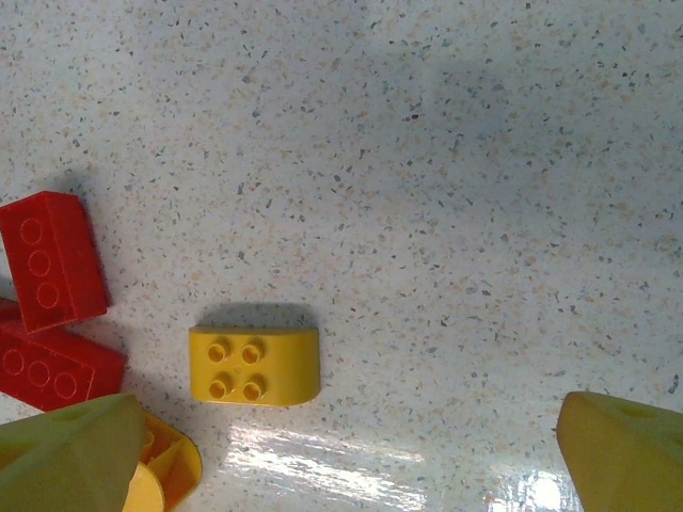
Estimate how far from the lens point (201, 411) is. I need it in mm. 208 mm
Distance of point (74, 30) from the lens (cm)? 21.8 cm
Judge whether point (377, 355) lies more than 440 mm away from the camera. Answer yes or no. no
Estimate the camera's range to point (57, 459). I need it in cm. 6.7 cm
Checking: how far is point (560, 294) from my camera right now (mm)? 172 mm
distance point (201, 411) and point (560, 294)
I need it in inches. 6.9 in
